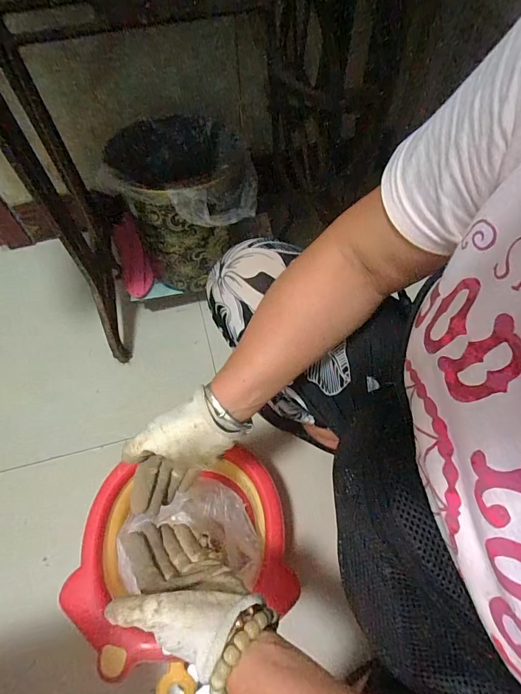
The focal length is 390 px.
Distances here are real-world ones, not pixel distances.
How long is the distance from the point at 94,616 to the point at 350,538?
1.237ft

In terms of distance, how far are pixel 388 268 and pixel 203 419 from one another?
223mm

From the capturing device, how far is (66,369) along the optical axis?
821 mm

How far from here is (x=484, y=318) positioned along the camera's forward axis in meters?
0.223

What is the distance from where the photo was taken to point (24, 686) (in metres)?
0.576

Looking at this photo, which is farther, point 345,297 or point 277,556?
point 277,556

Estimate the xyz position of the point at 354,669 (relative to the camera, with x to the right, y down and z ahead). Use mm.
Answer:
(131, 447, 546)

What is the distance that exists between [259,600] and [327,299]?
0.274m

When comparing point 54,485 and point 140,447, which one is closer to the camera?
point 140,447

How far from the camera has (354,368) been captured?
0.435m

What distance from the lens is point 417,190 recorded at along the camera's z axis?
278 mm

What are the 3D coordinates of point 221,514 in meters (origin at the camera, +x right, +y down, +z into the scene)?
(-0.062, 0.263, 0.616)

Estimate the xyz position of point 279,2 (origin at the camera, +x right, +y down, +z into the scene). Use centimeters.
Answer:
(2.0, -36.0, 41.1)

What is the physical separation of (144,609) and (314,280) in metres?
0.326

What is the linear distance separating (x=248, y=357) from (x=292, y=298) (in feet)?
0.236

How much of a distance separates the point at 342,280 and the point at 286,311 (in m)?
0.059

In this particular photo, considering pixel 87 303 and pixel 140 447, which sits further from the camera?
pixel 87 303

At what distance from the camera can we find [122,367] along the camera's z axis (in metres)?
0.832

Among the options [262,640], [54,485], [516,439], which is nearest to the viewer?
[516,439]

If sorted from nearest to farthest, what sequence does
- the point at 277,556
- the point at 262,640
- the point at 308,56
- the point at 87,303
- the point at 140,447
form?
the point at 262,640 → the point at 140,447 → the point at 308,56 → the point at 277,556 → the point at 87,303

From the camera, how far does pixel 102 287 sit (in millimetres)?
753

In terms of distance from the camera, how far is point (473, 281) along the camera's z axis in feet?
0.758

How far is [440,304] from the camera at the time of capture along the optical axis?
0.258m
